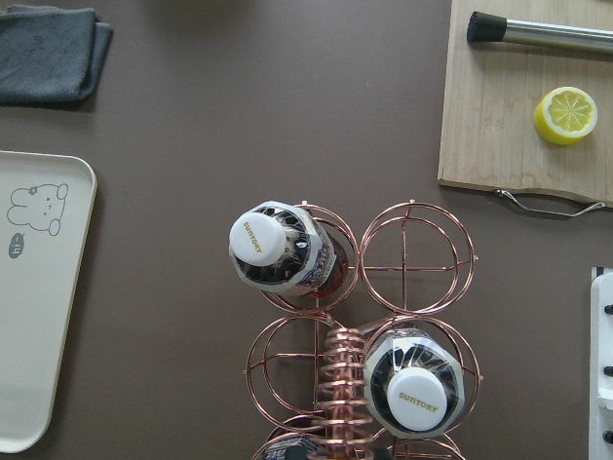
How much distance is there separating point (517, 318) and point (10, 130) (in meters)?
0.599

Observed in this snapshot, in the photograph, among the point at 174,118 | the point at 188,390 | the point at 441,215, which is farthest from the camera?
the point at 174,118

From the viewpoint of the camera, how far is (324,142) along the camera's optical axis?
512 mm

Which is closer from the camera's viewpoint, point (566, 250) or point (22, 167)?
point (566, 250)

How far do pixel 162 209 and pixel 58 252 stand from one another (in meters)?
0.119

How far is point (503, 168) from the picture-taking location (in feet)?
1.586

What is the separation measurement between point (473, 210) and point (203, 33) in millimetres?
377

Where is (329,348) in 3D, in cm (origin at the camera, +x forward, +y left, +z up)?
(33.7, -1.7, -8.8)

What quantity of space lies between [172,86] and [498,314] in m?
0.441

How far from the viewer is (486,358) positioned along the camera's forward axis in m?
0.455

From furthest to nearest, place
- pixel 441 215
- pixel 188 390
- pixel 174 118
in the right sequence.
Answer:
1. pixel 174 118
2. pixel 441 215
3. pixel 188 390

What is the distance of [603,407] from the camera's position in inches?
16.87

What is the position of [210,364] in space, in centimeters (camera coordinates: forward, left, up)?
(46.0, 9.7, -13.6)

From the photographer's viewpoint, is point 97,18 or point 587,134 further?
point 97,18

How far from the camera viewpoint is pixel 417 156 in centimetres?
50.6

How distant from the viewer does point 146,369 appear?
18.12 inches

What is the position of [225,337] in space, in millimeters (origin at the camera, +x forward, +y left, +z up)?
(466, 83, -111)

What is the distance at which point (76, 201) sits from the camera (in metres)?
0.500

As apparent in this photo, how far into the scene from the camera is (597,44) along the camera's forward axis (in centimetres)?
49.3

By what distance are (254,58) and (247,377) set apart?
1.184 feet

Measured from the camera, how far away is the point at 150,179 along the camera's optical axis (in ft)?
1.662

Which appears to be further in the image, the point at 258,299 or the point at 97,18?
the point at 97,18

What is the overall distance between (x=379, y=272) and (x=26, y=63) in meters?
0.475
